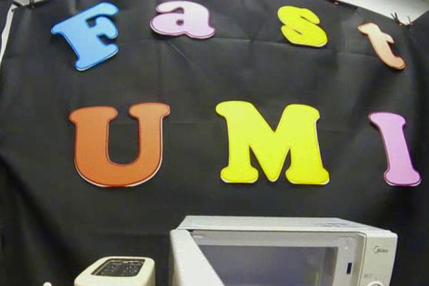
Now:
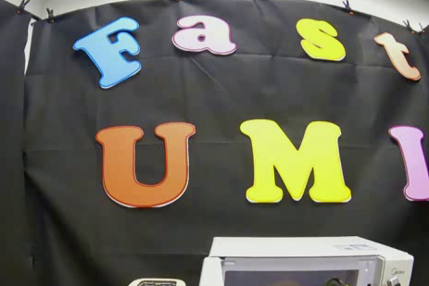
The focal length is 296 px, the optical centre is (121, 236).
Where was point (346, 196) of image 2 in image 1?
[323, 179]
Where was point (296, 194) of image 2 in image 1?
[272, 175]
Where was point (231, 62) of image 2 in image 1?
[209, 46]
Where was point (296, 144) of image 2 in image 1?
[272, 126]
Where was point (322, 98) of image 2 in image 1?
[302, 82]
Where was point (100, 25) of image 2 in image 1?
[79, 10]
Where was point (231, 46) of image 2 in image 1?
[209, 30]
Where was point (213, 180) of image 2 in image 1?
[187, 160]
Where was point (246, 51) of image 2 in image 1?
[225, 35]
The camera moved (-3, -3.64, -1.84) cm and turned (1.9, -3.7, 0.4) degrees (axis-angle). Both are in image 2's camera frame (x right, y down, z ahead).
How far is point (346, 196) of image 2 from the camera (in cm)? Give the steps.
Same point in image 1: (323, 179)
Lens distortion: too large to triangulate
Depth: about 69.9 cm
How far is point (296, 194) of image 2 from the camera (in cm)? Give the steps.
Same point in image 1: (272, 175)
Lens distortion: too large to triangulate
Depth: about 75.9 cm
